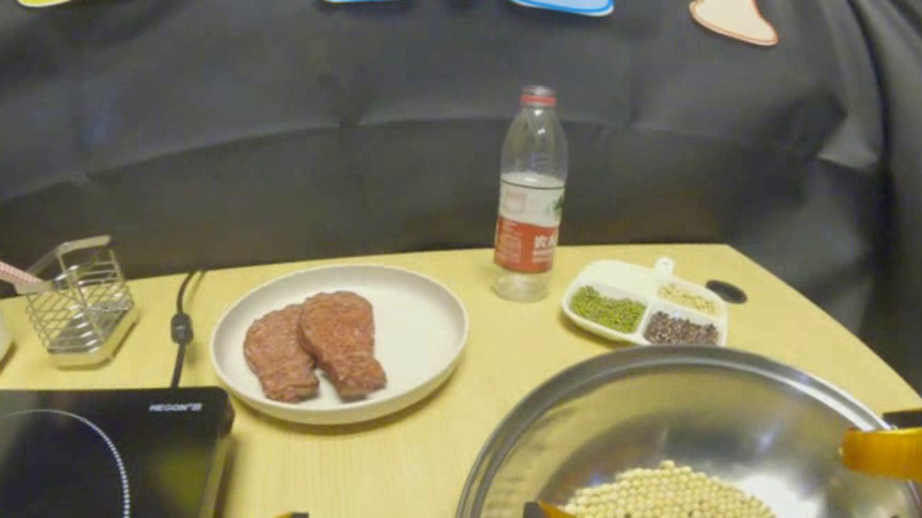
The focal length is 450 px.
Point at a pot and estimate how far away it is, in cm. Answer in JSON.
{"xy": [714, 408], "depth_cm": 22.1}
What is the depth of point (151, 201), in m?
0.467
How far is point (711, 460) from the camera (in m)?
0.220
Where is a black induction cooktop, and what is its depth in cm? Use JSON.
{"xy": [55, 492], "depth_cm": 17.8}
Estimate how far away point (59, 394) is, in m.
0.253
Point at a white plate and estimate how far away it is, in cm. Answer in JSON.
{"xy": [422, 317], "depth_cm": 40.3}
